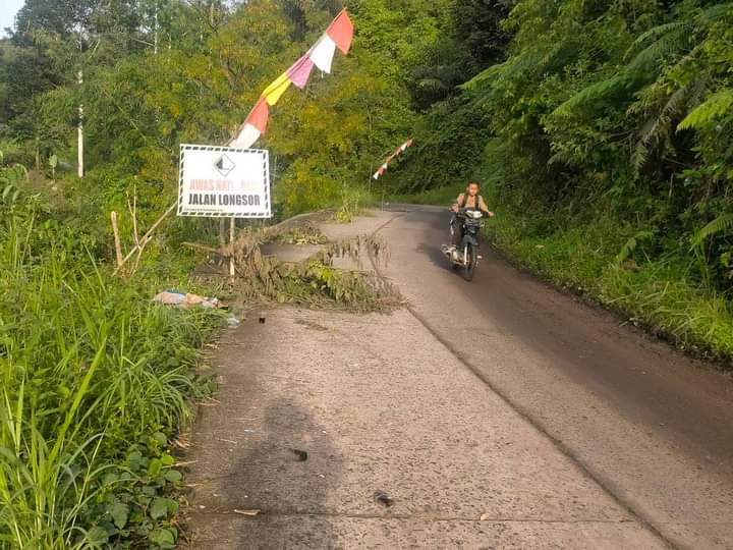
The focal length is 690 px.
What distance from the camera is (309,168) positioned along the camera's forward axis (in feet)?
75.8

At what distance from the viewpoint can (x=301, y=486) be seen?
3781mm

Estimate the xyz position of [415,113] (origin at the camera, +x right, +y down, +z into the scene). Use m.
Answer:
(3.33, -10.88, 46.28)

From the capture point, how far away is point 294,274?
8.45 metres

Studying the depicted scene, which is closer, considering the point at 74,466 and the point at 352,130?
the point at 74,466

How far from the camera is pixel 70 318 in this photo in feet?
15.3

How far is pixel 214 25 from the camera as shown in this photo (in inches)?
858

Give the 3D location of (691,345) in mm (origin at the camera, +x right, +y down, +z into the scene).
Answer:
(3443, 749, 7266)

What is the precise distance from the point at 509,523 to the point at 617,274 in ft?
22.1

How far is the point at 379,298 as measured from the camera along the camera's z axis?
8586mm

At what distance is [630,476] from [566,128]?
8494 millimetres

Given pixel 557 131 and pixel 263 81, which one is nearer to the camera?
pixel 557 131

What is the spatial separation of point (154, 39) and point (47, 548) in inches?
1138

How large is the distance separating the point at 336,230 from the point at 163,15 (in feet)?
39.4

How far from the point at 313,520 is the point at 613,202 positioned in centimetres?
920

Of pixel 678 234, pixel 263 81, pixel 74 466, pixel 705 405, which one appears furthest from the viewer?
pixel 263 81

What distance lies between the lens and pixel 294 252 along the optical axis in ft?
39.4

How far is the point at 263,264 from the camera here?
826 centimetres

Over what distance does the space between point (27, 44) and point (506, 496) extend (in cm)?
6368

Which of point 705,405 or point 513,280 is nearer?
point 705,405

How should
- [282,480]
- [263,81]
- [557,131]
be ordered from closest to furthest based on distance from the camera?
[282,480] → [557,131] → [263,81]

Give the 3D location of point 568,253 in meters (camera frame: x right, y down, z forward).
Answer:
(3.44, -0.37, 11.67)

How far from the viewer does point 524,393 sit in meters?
5.68
